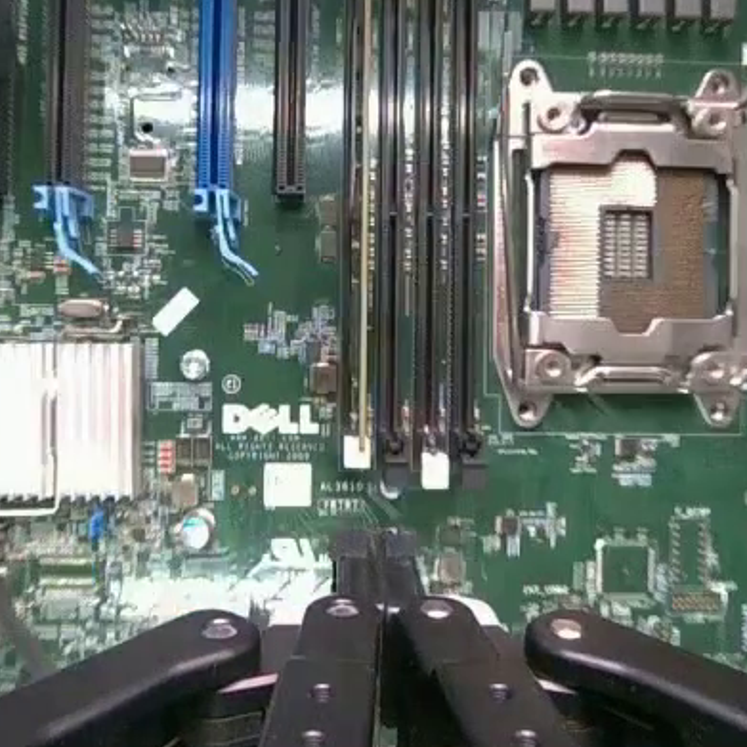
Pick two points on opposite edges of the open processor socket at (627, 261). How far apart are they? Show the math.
Actual span ~ 8.3 cm
Opposite edges: (627, 94), (627, 392)
Apparent span = 392 - 94 = 298 px
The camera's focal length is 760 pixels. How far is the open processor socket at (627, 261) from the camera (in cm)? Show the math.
Depth = focal length * actual span / apparent span = 760 * 8.3 / 298 = 21.2 cm
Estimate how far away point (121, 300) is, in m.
0.21
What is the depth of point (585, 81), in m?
0.21
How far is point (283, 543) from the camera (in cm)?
20.8
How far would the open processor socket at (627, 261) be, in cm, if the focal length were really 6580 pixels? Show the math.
Depth = focal length * actual span / apparent span = 6580 * 8.3 / 298 = 183.3 cm
